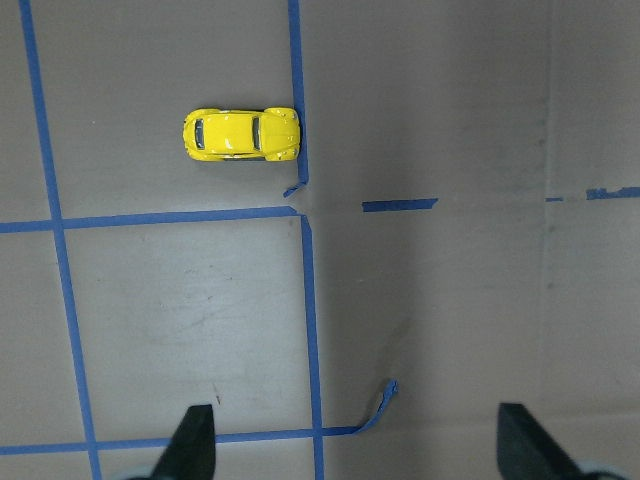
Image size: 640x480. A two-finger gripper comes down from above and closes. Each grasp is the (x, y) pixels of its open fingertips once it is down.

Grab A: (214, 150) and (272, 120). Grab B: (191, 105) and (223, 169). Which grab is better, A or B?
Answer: B

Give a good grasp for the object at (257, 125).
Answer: [[242, 101], [244, 169]]

